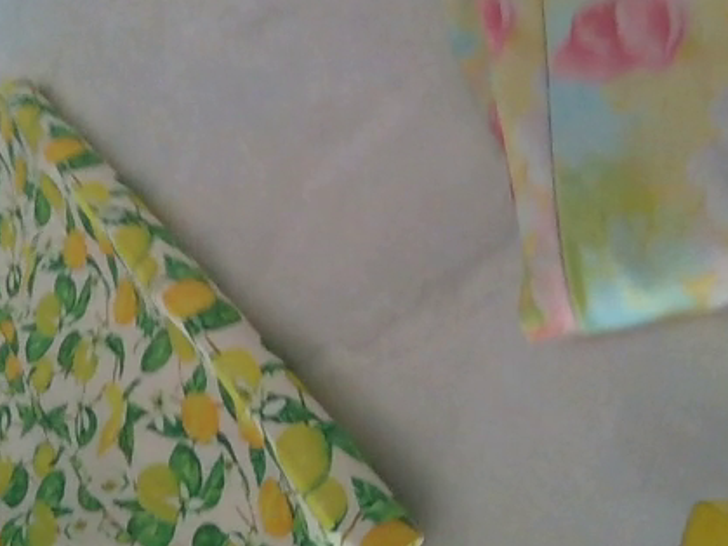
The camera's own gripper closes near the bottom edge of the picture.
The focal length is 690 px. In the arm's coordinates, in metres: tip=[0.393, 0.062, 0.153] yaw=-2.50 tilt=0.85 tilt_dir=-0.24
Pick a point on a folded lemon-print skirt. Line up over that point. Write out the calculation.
Folded lemon-print skirt: pixel (127, 456)
Where the gripper would land: (608, 459)
Gap right in the image: about -0.207 m
Gap up in the image: about -0.008 m
Image right, in the arm's axes = (cos(yaw), sin(yaw)) = (cos(-2.50), sin(-2.50)) = (-0.801, -0.598)
Image up, in the arm's axes = (-sin(yaw), cos(yaw)) = (0.598, -0.801)
Move = gap right * image right + gap up * image up = -0.207 * (-0.801, -0.598) + (-0.008) * (0.598, -0.801) = (0.161, 0.130) m
Goal = tip + move = (0.393, 0.062) + (0.161, 0.130) = (0.554, 0.192) m
Distance to move = sqrt(0.161^2 + 0.130^2) = 0.207 m
Lined up to begin with (within 0.02 m)? 0.207 >= 0.02, so no
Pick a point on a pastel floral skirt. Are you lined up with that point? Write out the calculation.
Pastel floral skirt: pixel (683, 91)
Where the gripper would land: (608, 459)
Gap right in the image: about 0.033 m
Gap up in the image: about 0.095 m
Image right, in the arm's axes = (cos(yaw), sin(yaw)) = (cos(-2.50), sin(-2.50)) = (-0.801, -0.598)
Image up, in the arm's axes = (-sin(yaw), cos(yaw)) = (0.598, -0.801)
Move = gap right * image right + gap up * image up = 0.033 * (-0.801, -0.598) + 0.095 * (0.598, -0.801) = (0.030, -0.096) m
Goal = tip + move = (0.393, 0.062) + (0.030, -0.096) = (0.423, -0.034) m
Distance to move = sqrt(0.030^2 + (-0.096)^2) = 0.101 m
Lined up (within 0.02 m)? 0.101 >= 0.02, so no
